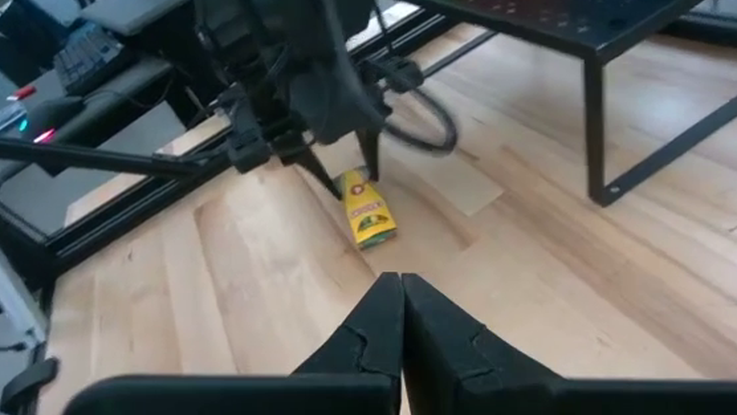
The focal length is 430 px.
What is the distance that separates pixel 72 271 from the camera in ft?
1.775

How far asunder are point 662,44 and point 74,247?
719mm

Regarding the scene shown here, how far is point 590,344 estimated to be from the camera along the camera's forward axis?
0.869 ft

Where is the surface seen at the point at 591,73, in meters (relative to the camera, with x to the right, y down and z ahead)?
(0.133, -0.080, 0.256)

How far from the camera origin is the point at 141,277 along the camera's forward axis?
47.7cm

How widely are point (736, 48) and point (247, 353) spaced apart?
1.689 ft

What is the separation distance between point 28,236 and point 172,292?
0.234 meters

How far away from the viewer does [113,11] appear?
0.921 metres

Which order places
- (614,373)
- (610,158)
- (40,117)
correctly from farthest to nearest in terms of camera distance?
(40,117), (610,158), (614,373)

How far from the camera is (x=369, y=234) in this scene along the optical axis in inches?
14.85

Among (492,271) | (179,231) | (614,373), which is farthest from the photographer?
(179,231)

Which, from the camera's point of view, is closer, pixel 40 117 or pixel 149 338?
pixel 149 338

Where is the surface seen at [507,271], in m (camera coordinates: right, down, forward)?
(0.104, 0.048, 0.321)

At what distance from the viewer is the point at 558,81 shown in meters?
0.456

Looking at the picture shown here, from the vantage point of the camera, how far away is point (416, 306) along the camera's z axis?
0.084 metres

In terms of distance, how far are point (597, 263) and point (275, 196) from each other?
1.099 feet

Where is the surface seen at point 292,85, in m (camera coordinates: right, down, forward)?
(-0.056, -0.090, 0.318)

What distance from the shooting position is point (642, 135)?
0.364m

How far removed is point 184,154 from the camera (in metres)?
0.597

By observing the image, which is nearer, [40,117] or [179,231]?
[179,231]

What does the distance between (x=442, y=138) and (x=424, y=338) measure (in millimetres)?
401

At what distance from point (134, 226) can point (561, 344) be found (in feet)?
1.712

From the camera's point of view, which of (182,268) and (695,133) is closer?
(695,133)
